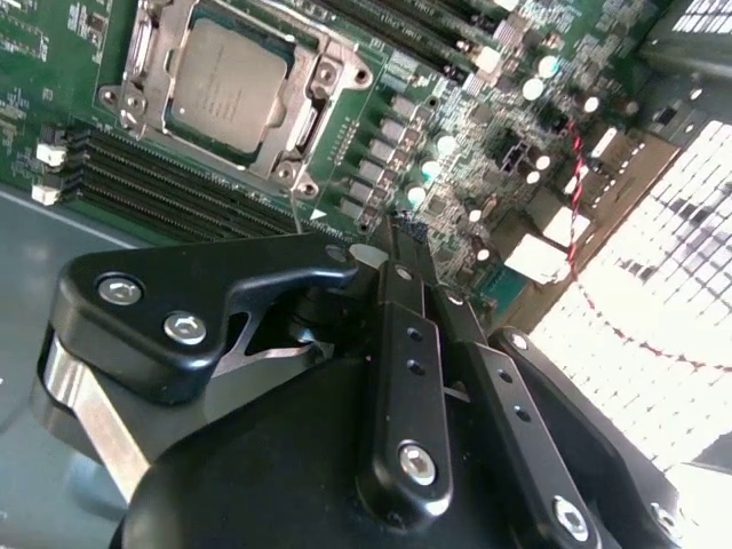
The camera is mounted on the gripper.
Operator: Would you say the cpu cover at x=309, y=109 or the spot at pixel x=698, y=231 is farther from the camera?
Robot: cpu cover at x=309, y=109
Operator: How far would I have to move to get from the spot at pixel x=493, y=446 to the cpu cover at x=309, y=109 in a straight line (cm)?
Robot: 15.6
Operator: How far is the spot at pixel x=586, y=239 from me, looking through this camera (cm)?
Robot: 19.3
